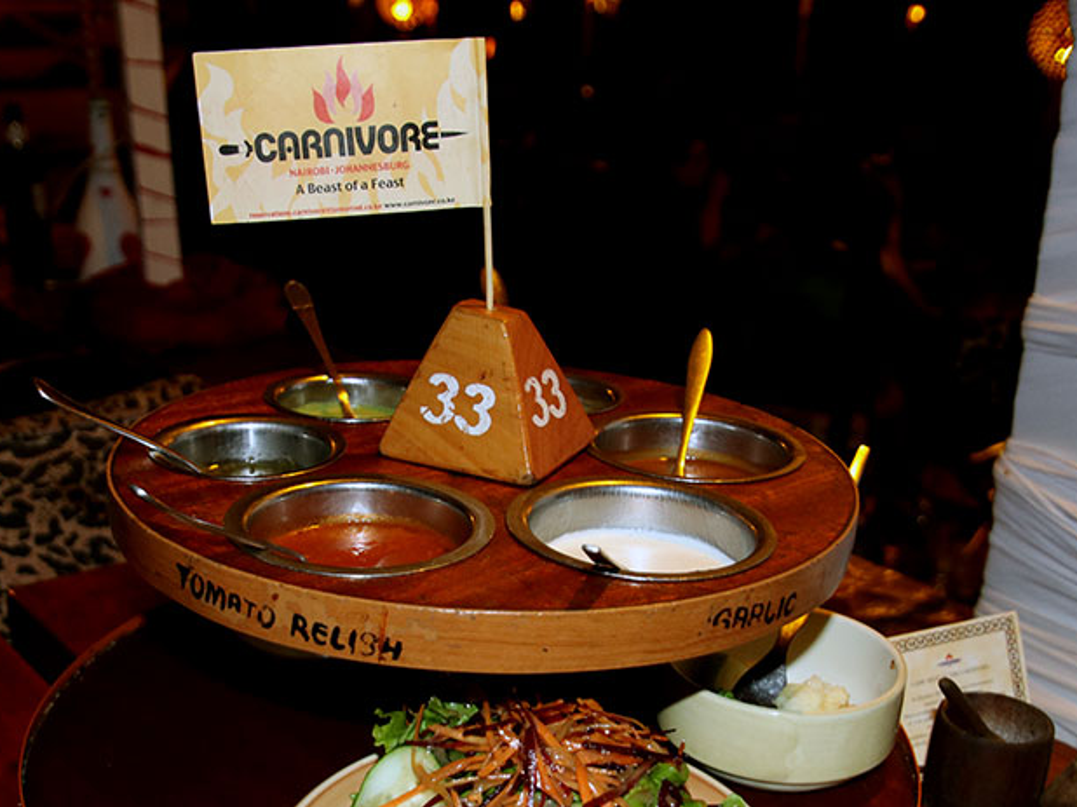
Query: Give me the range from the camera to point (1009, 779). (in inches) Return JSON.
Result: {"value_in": 25.5}
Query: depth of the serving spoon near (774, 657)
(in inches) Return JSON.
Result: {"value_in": 26.7}
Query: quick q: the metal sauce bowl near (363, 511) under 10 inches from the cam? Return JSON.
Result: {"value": false}
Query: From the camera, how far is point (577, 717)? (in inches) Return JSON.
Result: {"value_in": 23.8}
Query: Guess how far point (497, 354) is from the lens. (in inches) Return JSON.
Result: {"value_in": 25.2}
